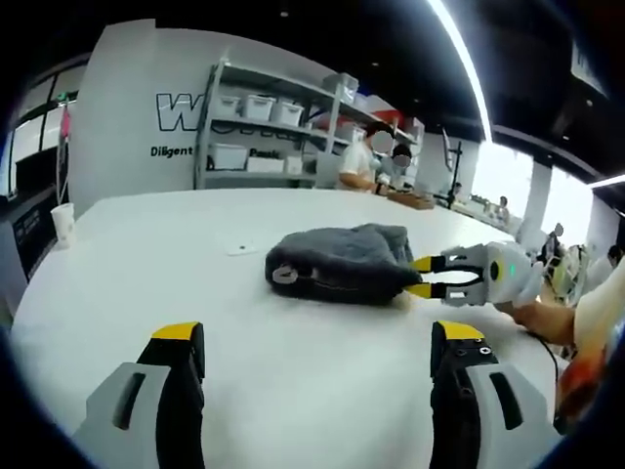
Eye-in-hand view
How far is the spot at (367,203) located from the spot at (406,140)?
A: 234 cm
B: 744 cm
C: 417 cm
C
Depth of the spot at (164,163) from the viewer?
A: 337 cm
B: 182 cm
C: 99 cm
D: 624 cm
B
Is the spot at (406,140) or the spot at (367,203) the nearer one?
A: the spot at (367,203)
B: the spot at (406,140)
A
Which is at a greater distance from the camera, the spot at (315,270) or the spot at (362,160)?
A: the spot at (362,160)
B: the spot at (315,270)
A
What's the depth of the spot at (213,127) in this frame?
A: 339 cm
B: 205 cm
B
